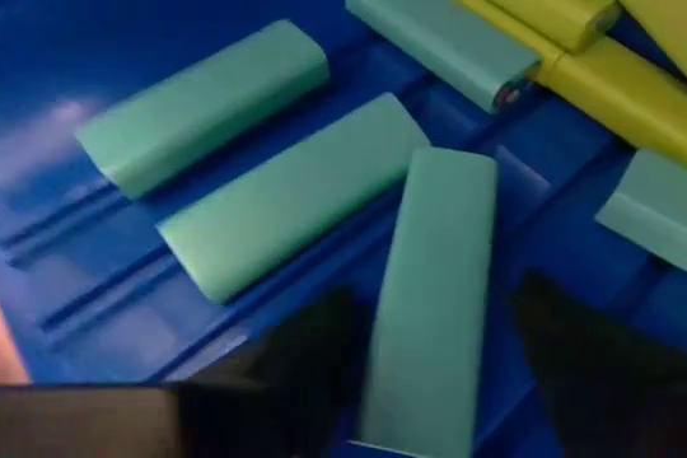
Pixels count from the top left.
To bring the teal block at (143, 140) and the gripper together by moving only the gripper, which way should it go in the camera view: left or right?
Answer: Left
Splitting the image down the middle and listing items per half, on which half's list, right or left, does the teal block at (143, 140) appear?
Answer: Left
